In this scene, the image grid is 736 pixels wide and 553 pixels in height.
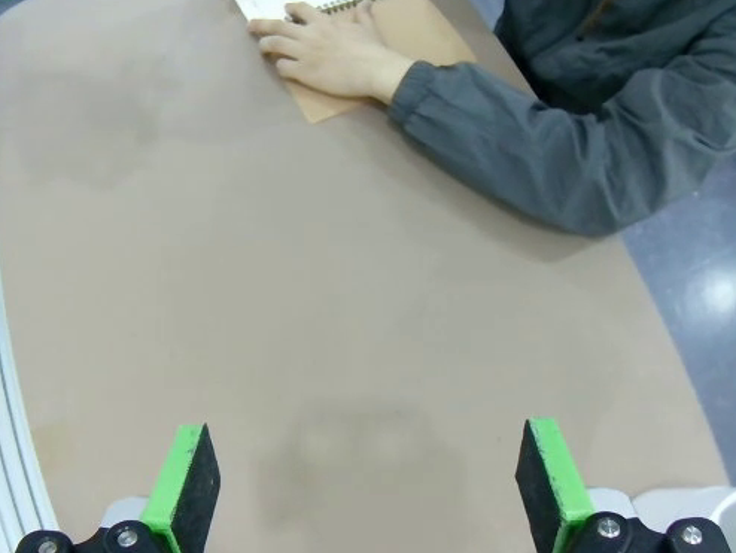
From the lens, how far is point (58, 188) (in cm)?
48.7

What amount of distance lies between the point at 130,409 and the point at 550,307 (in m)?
0.383

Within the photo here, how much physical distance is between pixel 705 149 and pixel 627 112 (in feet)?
0.260

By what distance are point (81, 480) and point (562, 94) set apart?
2.175 ft

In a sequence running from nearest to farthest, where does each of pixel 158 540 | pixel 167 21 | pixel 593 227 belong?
pixel 158 540, pixel 593 227, pixel 167 21

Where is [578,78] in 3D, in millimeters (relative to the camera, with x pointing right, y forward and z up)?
(247, 574, 234)

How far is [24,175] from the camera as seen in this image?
490 mm

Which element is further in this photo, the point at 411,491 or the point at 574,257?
the point at 574,257

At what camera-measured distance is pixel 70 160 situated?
1.635ft

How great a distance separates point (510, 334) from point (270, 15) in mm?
435

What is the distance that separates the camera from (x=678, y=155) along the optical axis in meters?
0.406

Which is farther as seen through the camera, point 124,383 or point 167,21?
point 167,21

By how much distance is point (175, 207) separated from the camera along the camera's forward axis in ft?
1.596

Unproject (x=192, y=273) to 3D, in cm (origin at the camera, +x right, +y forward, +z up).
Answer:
(-15.6, 46.7, 0.3)

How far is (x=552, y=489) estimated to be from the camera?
0.101 meters

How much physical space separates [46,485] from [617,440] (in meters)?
0.513

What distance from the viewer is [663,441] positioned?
0.438m

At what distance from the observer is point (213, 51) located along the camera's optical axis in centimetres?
55.1

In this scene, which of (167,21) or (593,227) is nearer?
(593,227)

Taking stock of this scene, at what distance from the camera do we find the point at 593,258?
1.625ft

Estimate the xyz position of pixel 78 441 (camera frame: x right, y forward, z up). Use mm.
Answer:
(-253, 410, -143)

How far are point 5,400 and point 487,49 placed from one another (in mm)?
712

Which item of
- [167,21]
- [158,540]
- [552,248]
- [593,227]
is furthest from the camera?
[167,21]
